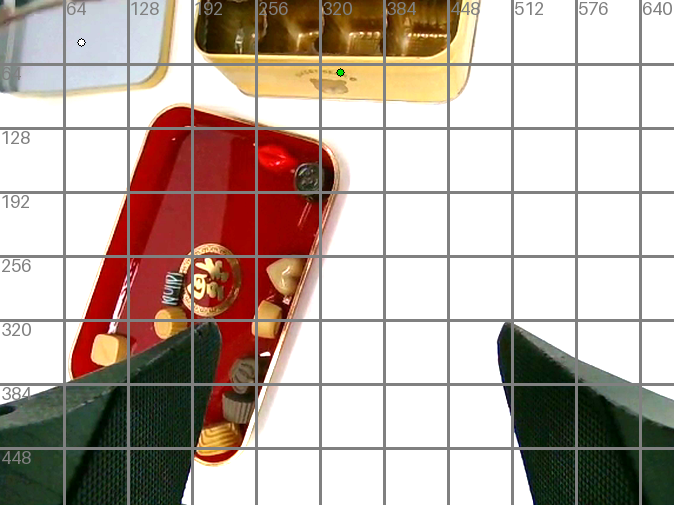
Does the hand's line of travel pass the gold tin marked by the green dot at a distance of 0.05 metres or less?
Yes.
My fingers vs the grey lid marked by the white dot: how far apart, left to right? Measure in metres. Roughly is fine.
From here, 0.25 metres left.
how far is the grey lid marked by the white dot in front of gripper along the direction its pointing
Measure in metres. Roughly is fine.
Approximately 0.34 metres.
